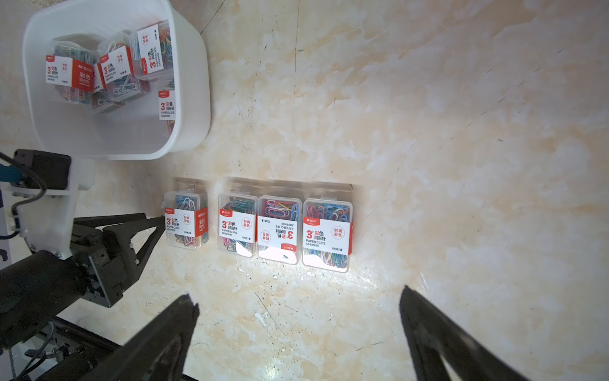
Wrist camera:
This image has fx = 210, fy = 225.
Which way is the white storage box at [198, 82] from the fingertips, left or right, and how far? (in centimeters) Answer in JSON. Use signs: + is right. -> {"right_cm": -11.3}
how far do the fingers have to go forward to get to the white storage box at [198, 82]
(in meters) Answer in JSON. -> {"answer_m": 0.196}
